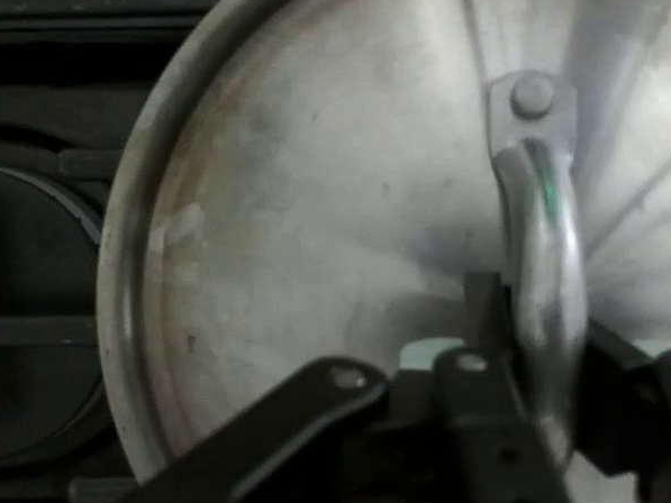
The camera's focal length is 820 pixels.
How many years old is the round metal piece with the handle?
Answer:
Can't tell from the photo
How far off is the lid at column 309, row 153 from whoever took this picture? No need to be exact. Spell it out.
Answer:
One hundred eighty-one millimetres
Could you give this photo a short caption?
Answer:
Gripper reaching for a metal lid's handle
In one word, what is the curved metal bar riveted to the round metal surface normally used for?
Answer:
Lifting
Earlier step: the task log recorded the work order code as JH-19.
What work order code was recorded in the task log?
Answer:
JH-19
